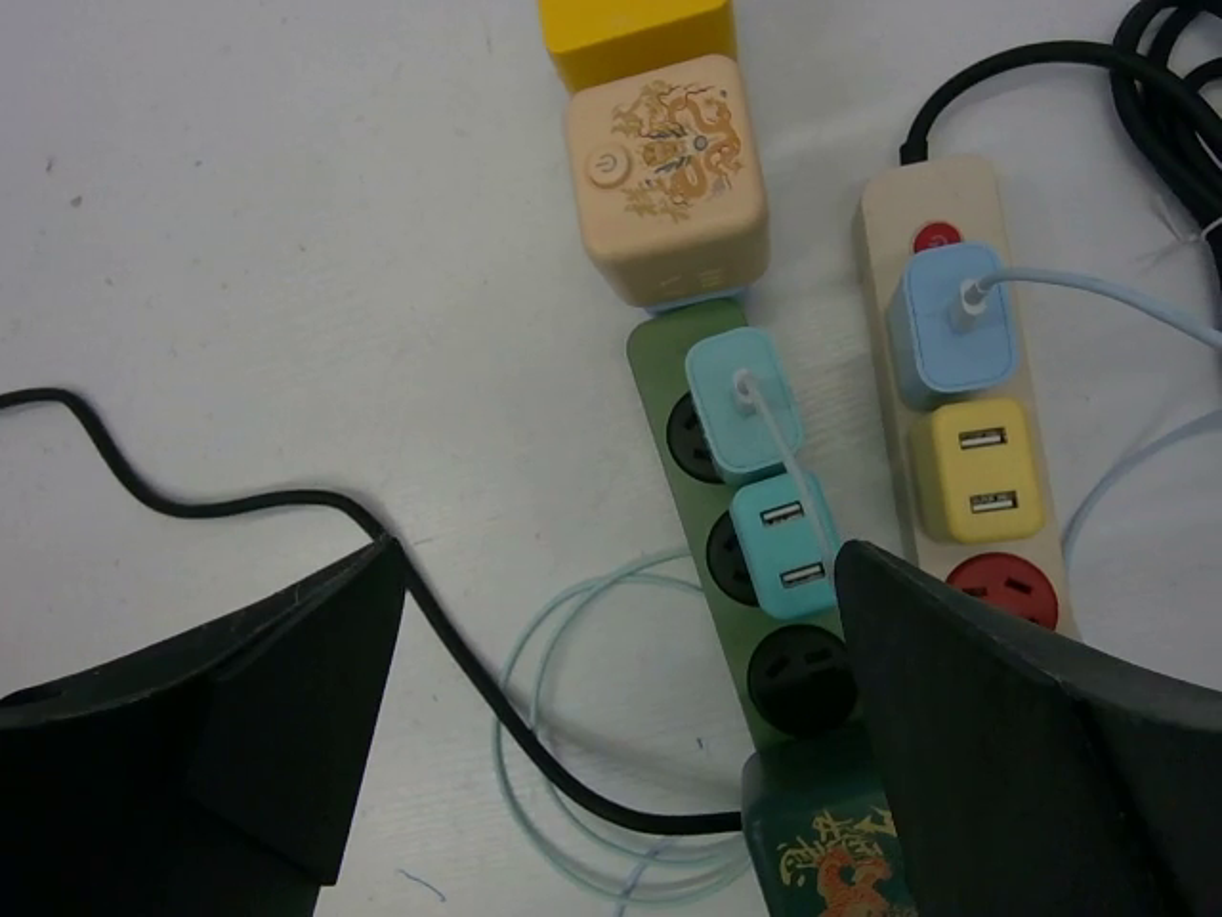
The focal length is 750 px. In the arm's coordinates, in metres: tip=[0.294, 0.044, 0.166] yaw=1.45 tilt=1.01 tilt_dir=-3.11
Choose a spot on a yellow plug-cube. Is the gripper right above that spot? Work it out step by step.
Yellow plug-cube: at (974, 463)
Spot straight below the gripper: (702, 559)
Gap right in the picture ≈ 0.082 m
Gap up in the picture ≈ 0.027 m
Picture right, in the arm's axes = (cos(yaw), sin(yaw)) = (cos(1.45), sin(1.45)) = (0.121, 0.993)
Picture up, in the arm's axes = (-sin(yaw), cos(yaw)) = (-0.993, 0.121)
Move = gap right · picture right + gap up · picture up = 0.082 · (0.121, 0.993) + 0.027 · (-0.993, 0.121) = (-0.017, 0.085) m
Target = tip + move = (0.294, 0.044) + (-0.017, 0.085) = (0.277, 0.129) m
Length of the move = √((-0.017)² + 0.085²) = 0.087 m
Lined up (within 0.02 m)? 0.087 ≥ 0.02, so no
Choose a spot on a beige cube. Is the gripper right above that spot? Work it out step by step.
Beige cube: at (669, 180)
Spot straight below the gripper: (702, 559)
Gap right in the picture ≈ -0.001 m
Gap up in the picture ≈ 0.111 m
Picture right, in the arm's axes = (cos(yaw), sin(yaw)) = (cos(1.45), sin(1.45)) = (0.121, 0.993)
Picture up, in the arm's axes = (-sin(yaw), cos(yaw)) = (-0.993, 0.121)
Move = gap right · picture right + gap up · picture up = -0.001 · (0.121, 0.993) + 0.111 · (-0.993, 0.121) = (-0.110, 0.012) m
Target = tip + move = (0.294, 0.044) + (-0.110, 0.012) = (0.184, 0.056) m
Length of the move = √((-0.110)² + 0.012²) = 0.111 m
Lined up (within 0.02 m)? 0.111 ≥ 0.02, so no
